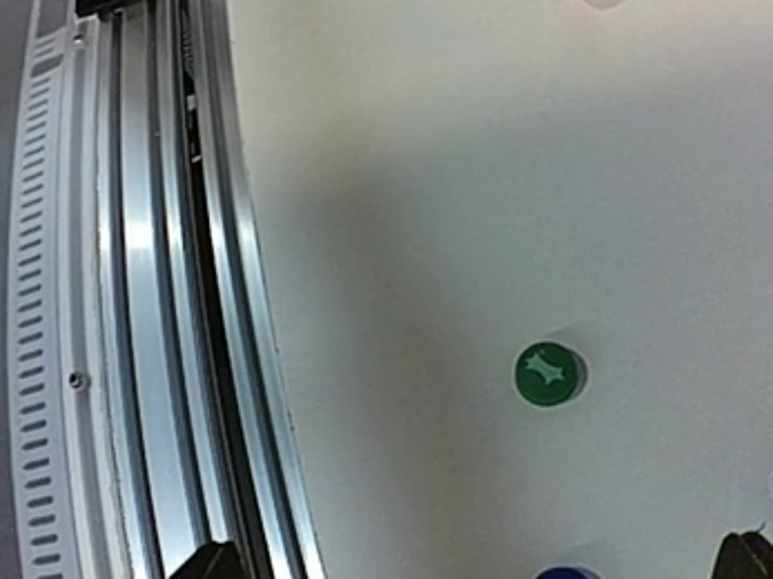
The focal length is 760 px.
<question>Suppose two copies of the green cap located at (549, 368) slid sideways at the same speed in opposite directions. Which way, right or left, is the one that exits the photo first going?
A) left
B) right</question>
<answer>B)</answer>
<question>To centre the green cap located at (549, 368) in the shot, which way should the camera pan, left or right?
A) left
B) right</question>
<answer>B)</answer>
